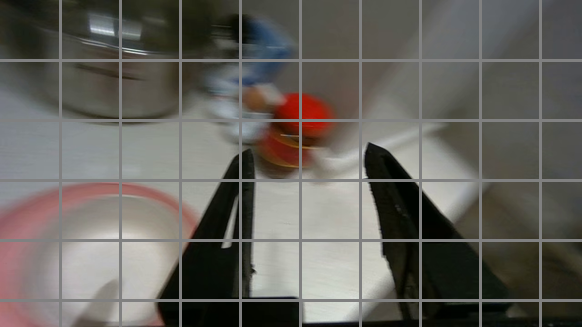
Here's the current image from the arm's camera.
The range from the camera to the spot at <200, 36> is 0.456 m.
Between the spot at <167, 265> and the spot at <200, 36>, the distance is 0.341 m.
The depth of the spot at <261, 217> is 0.414 m.
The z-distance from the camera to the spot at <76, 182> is 0.334 m.
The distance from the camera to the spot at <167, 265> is 0.303 m.
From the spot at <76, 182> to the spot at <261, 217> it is 0.224 m.
